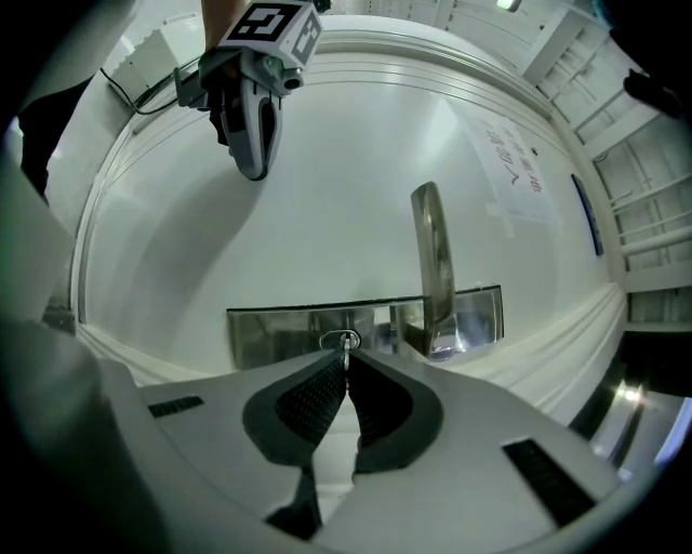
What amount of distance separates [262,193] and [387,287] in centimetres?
18.9

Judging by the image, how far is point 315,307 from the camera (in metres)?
0.17

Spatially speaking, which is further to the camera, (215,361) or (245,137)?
(215,361)

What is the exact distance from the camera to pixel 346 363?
10.0 centimetres

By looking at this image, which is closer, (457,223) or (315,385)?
(315,385)

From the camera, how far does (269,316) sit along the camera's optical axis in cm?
15.6

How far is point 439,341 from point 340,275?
4.37 inches

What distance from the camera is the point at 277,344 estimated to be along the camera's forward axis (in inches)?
5.97

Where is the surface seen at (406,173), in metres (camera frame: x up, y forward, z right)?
(0.126, 0.185, 0.074)

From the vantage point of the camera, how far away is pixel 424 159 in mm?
187

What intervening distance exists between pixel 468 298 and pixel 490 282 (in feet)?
0.15

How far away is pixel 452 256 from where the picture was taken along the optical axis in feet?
0.57

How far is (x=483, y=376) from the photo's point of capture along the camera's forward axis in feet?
0.44

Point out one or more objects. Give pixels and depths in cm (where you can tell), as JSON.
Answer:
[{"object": "small metal key", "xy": [346, 344]}, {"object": "lock plate", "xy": [275, 330], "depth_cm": 15.4}]

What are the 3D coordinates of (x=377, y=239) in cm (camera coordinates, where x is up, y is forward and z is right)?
(3.6, 17.7, 3.3)

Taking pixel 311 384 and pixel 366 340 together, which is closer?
pixel 311 384

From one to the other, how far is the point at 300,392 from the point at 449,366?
160mm

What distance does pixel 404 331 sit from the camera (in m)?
0.15
